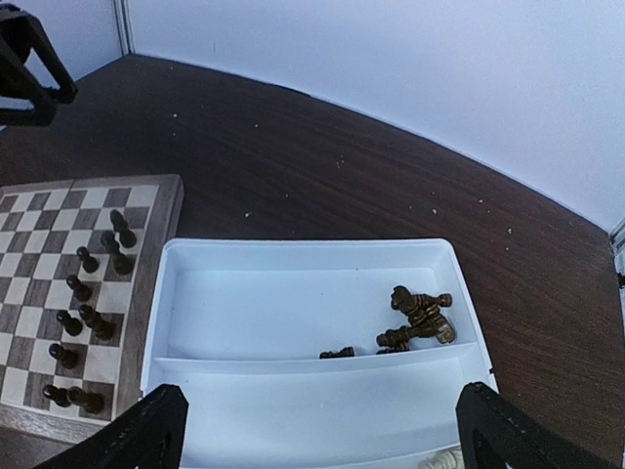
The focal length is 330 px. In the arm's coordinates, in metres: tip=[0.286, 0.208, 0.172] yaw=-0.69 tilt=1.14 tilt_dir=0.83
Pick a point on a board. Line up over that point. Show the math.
Board: pixel (51, 219)
Spot straight below the gripper: (303, 445)
Offset right in the image ≈ -0.291 m
Offset up in the image ≈ 0.181 m
Image right, in the arm's axes = (cos(yaw), sin(yaw)) = (cos(-0.69), sin(-0.69)) = (0.771, -0.637)
Image up, in the arm's axes = (-sin(yaw), cos(yaw)) = (0.637, 0.771)
Move = offset right · image right + offset up · image up = -0.291 · (0.771, -0.637) + 0.181 · (0.637, 0.771) = (-0.109, 0.325) m
New position = tip + move = (0.286, 0.208) + (-0.109, 0.325) = (0.177, 0.533) m
Length of the move = √((-0.109)² + 0.325²) = 0.343 m
Lined up to begin with (within 0.02 m)? 0.343 ≥ 0.02, so no
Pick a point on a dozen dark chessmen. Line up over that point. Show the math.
Dozen dark chessmen: pixel (92, 401)
Spot straight below the gripper: (303, 445)
Offset right in the image ≈ -0.158 m
Offset up in the image ≈ 0.007 m
Image right, in the arm's axes = (cos(yaw), sin(yaw)) = (cos(-0.69), sin(-0.69)) = (0.771, -0.637)
Image up, in the arm's axes = (-sin(yaw), cos(yaw)) = (0.637, 0.771)
Move = offset right · image right + offset up · image up = -0.158 · (0.771, -0.637) + 0.007 · (0.637, 0.771) = (-0.117, 0.106) m
New position = tip + move = (0.286, 0.208) + (-0.117, 0.106) = (0.169, 0.314) m
Length of the move = √((-0.117)² + 0.106²) = 0.158 m
Lined up to begin with (within 0.02 m)? 0.158 ≥ 0.02, so no
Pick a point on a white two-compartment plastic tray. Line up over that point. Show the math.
White two-compartment plastic tray: pixel (246, 312)
Spot straight below the gripper: (303, 445)
Offset right in the image ≈ -0.051 m
Offset up in the image ≈ 0.112 m
Image right, in the arm's axes = (cos(yaw), sin(yaw)) = (cos(-0.69), sin(-0.69)) = (0.771, -0.637)
Image up, in the arm's axes = (-sin(yaw), cos(yaw)) = (0.637, 0.771)
Move = offset right · image right + offset up · image up = -0.051 · (0.771, -0.637) + 0.112 · (0.637, 0.771) = (0.032, 0.119) m
New position = tip + move = (0.286, 0.208) + (0.032, 0.119) = (0.318, 0.327) m
Length of the move = √(0.032² + 0.119²) = 0.123 m
Lined up to begin with (within 0.02 m)? 0.123 ≥ 0.02, so no
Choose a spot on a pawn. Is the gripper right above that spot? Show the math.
Pawn: pixel (72, 326)
Spot straight below the gripper: (303, 445)
Offset right in the image ≈ -0.194 m
Offset up in the image ≈ 0.063 m
Image right, in the arm's axes = (cos(yaw), sin(yaw)) = (cos(-0.69), sin(-0.69)) = (0.771, -0.637)
Image up, in the arm's axes = (-sin(yaw), cos(yaw)) = (0.637, 0.771)
Move = offset right · image right + offset up · image up = -0.194 · (0.771, -0.637) + 0.063 · (0.637, 0.771) = (-0.109, 0.172) m
New position = tip + move = (0.286, 0.208) + (-0.109, 0.172) = (0.177, 0.380) m
Length of the move = √((-0.109)² + 0.172²) = 0.204 m
Lined up (within 0.02 m)? 0.204 ≥ 0.02, so no
